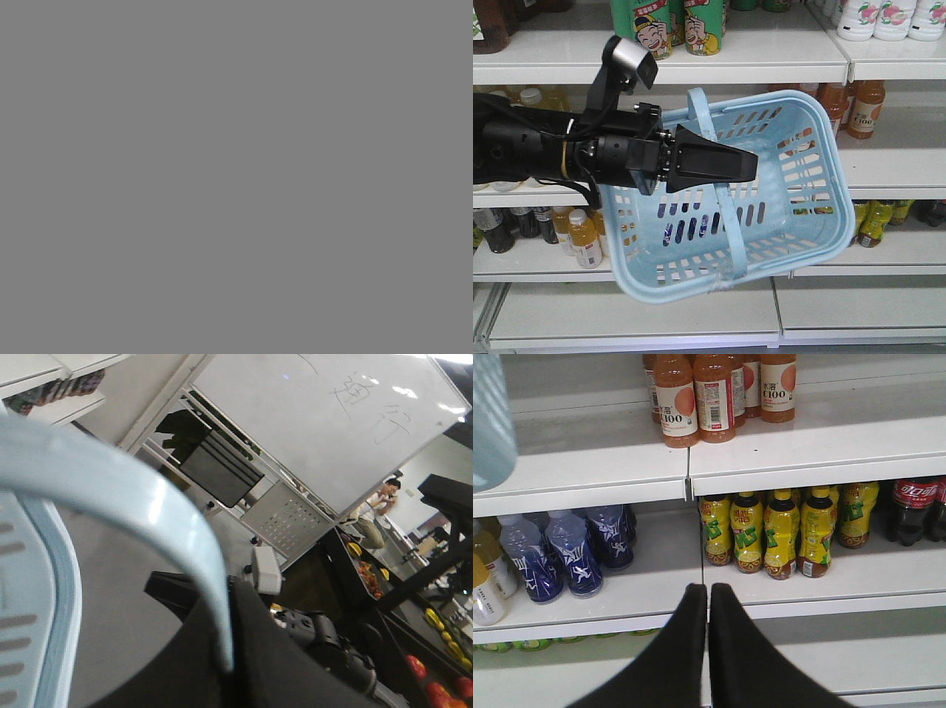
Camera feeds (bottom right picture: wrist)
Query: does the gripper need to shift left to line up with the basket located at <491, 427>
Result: yes
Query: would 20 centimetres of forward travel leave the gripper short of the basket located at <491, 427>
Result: no
